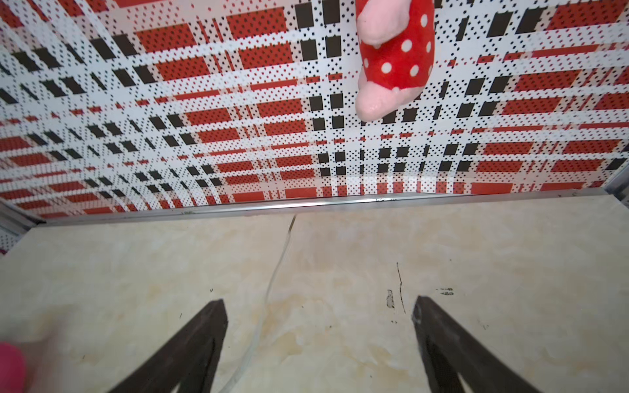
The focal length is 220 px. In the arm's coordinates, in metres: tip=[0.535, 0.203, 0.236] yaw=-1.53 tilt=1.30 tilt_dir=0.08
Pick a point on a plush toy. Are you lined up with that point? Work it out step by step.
Plush toy: pixel (394, 23)
Spot straight below the gripper: below the image
Offset right in the image ~ 0.064 m
Offset up in the image ~ 0.156 m
Image right, in the arm's axes = (cos(yaw), sin(yaw)) = (cos(-1.53), sin(-1.53)) = (0.041, -0.999)
Image up, in the arm's axes = (-sin(yaw), cos(yaw)) = (0.999, 0.041)
Move = offset right * image right + offset up * image up = 0.064 * (0.041, -0.999) + 0.156 * (0.999, 0.041) = (0.158, -0.058) m
Target = tip + move = (0.535, 0.203) + (0.158, -0.058) = (0.693, 0.145) m
Distance to move = sqrt(0.158**2 + (-0.058)**2) = 0.168 m
Lined up (within 0.02 m)? 0.168 >= 0.02, so no
